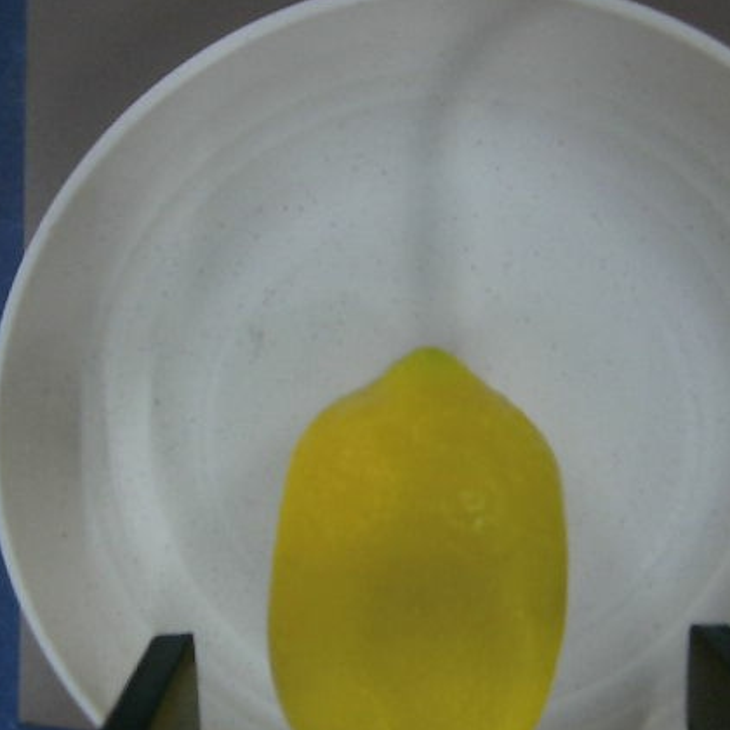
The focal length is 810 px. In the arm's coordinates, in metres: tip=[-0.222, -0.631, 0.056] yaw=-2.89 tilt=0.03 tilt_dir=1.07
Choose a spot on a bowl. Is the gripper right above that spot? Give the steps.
Bowl: at (522, 174)
Where the gripper would land: (437, 649)
Error right in the image ≈ 0.020 m
Error up in the image ≈ 0.094 m
Image right, in the arm's axes = (cos(yaw), sin(yaw)) = (cos(-2.89), sin(-2.89)) = (-0.969, -0.249)
Image up, in the arm's axes = (-sin(yaw), cos(yaw)) = (0.249, -0.969)
Move = error right × image right + error up × image up = 0.020 × (-0.969, -0.249) + 0.094 × (0.249, -0.969) = (0.004, -0.096) m
Goal = tip + move = (-0.222, -0.631) + (0.004, -0.096) = (-0.218, -0.727) m
Length of the move = √(0.004² + (-0.096)²) = 0.096 m
Lined up (within 0.02 m)? 0.096 ≥ 0.02, so no
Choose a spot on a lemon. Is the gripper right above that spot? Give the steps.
Lemon: at (418, 591)
Where the gripper would land: (437, 649)
Error right in the image ≈ -0.004 m
Error up in the image ≈ 0.021 m
Image right, in the arm's axes = (cos(yaw), sin(yaw)) = (cos(-2.89), sin(-2.89)) = (-0.969, -0.249)
Image up, in the arm's axes = (-sin(yaw), cos(yaw)) = (0.249, -0.969)
Move = error right × image right + error up × image up = -0.004 × (-0.969, -0.249) + 0.021 × (0.249, -0.969) = (0.009, -0.019) m
Goal = tip + move = (-0.222, -0.631) + (0.009, -0.019) = (-0.213, -0.650) m
Length of the move = √(0.009² + (-0.019)²) = 0.021 m
Lined up (within 0.02 m)? 0.021 ≥ 0.02, so no
